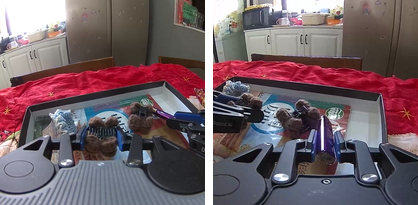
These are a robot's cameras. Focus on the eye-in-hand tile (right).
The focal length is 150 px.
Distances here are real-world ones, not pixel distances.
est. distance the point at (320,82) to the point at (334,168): 22.4 cm.
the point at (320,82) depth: 34.5 cm.
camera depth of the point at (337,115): 23.5 cm.
